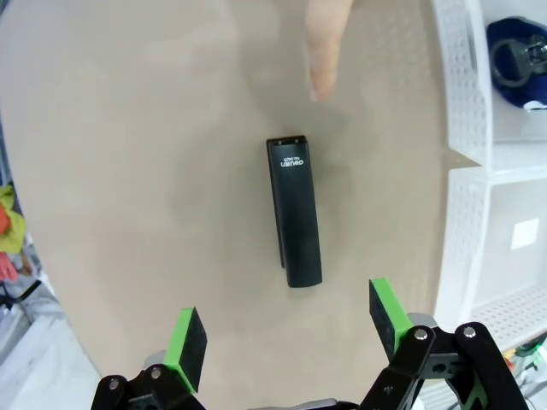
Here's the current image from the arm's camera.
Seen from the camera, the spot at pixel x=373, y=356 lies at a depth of 34 cm.
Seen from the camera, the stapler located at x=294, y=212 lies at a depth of 22 cm.
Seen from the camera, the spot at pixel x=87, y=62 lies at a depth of 22 cm.
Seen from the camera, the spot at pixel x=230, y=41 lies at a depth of 22 cm.
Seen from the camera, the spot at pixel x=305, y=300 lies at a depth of 31 cm.
